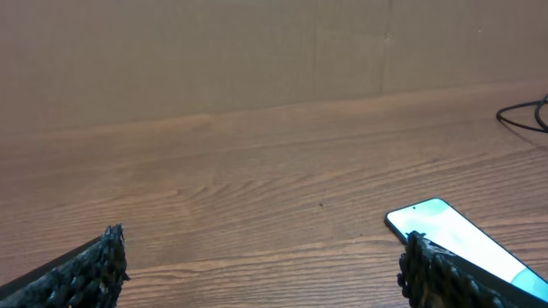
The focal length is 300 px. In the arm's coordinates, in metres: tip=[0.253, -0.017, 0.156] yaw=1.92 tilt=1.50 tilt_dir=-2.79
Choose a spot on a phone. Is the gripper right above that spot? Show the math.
Phone: at (429, 217)
Spot straight below the gripper: below the picture
Offset right in the picture ≈ 0.162 m
Offset up in the picture ≈ 0.164 m
Picture right, in the arm's axes = (cos(yaw), sin(yaw)) = (cos(1.92), sin(1.92)) = (-0.342, 0.940)
Picture up, in the arm's axes = (-sin(yaw), cos(yaw)) = (-0.940, -0.342)
Move = offset right · picture right + offset up · picture up = 0.162 · (-0.342, 0.940) + 0.164 · (-0.940, -0.342) = (-0.210, 0.096) m
Target = tip + move = (0.253, -0.017) + (-0.210, 0.096) = (0.043, 0.079) m
Distance to move = √((-0.210)² + 0.096²) = 0.231 m
Lined up (within 0.02 m)? 0.231 ≥ 0.02, so no
